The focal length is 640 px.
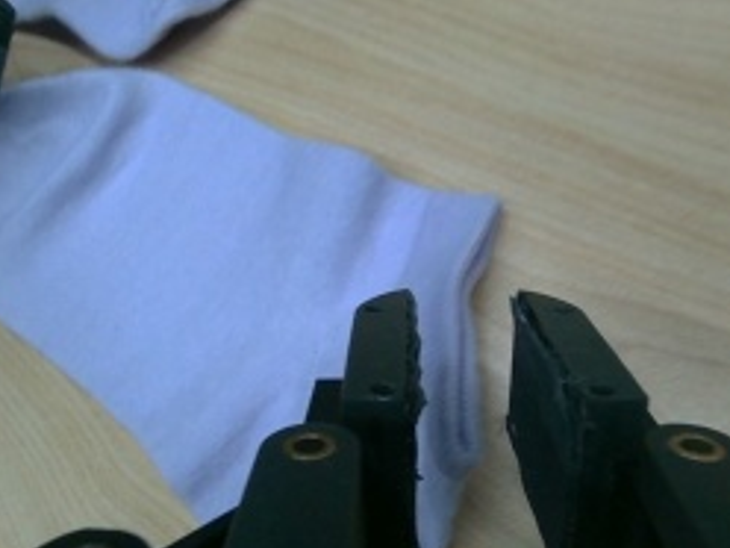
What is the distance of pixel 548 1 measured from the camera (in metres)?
0.170

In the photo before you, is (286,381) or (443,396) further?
(286,381)

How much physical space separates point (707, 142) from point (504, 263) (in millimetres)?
53

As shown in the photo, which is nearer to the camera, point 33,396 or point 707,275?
point 707,275

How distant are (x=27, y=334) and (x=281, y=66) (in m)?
0.100

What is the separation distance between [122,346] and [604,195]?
120 millimetres

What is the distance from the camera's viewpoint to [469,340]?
4.54 inches

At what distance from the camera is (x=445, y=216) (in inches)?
5.62

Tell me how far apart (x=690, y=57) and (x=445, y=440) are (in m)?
0.111

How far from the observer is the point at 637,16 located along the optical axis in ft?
0.523

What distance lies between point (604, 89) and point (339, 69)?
72mm

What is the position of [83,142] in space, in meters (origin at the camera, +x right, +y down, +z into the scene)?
(-0.079, -0.037, 0.189)

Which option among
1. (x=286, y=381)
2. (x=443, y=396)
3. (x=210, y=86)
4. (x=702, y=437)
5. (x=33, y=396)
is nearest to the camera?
(x=702, y=437)

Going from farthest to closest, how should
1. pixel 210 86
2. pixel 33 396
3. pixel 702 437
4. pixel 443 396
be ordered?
pixel 210 86 > pixel 33 396 > pixel 443 396 > pixel 702 437

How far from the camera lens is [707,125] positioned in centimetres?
14.0

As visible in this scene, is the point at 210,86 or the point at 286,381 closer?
the point at 286,381

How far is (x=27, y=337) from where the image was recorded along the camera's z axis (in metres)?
0.172

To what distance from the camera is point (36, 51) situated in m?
0.228

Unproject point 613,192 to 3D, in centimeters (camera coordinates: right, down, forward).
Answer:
(5.5, -1.8, 13.9)

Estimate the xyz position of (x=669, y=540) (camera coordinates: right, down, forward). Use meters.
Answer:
(0.029, 0.025, 0.058)

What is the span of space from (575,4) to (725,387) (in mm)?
107

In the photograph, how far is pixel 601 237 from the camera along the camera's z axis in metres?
0.135

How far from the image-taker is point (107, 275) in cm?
17.2
